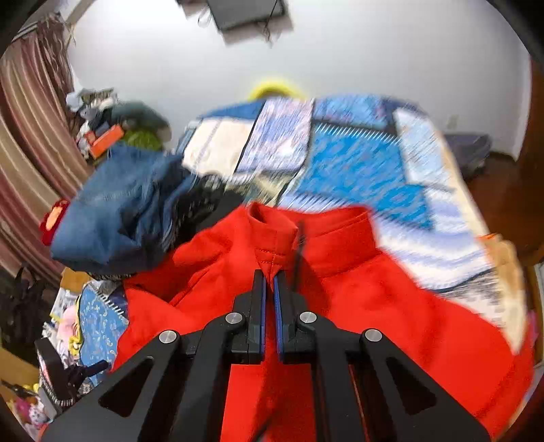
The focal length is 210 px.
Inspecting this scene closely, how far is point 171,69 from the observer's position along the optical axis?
1.042m

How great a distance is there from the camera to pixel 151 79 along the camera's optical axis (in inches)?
43.41

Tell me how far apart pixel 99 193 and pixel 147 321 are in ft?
0.823

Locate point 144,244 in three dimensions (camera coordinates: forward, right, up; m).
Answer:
(0.238, -0.155, -0.025)

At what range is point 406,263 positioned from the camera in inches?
9.62

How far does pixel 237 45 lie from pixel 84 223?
49.73 inches

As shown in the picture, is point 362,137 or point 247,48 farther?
point 247,48

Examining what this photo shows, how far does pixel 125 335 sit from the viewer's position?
25.2 cm

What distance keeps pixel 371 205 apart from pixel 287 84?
3.648 feet

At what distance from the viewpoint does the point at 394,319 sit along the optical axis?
0.599ft

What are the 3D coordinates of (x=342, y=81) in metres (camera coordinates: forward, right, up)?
(0.973, 0.460, 0.855)

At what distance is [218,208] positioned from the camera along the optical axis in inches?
14.61

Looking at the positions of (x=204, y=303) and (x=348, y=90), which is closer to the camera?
(x=204, y=303)

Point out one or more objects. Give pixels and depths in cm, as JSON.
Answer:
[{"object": "red jacket", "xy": [391, 306], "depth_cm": 19.5}]

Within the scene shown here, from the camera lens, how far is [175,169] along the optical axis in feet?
1.078

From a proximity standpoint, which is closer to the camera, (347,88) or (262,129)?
(262,129)

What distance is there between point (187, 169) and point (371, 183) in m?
0.352

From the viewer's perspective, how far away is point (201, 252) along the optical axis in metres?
0.278
